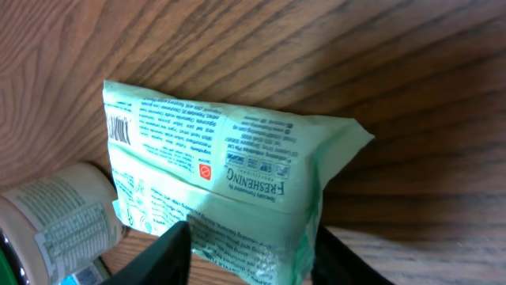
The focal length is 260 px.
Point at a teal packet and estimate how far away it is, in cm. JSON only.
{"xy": [224, 166], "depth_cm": 8.9}
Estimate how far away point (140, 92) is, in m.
0.118
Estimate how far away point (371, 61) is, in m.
0.079
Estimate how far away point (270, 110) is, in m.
0.094
